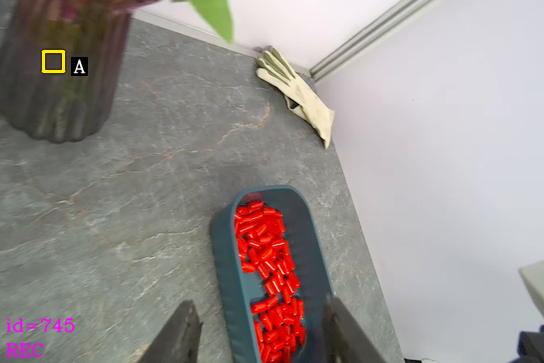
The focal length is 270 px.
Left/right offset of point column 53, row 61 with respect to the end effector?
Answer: left: 16.0cm
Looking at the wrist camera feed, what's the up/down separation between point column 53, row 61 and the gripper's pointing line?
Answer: up: 5.7cm
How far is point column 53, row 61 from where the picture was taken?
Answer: 21.5cm
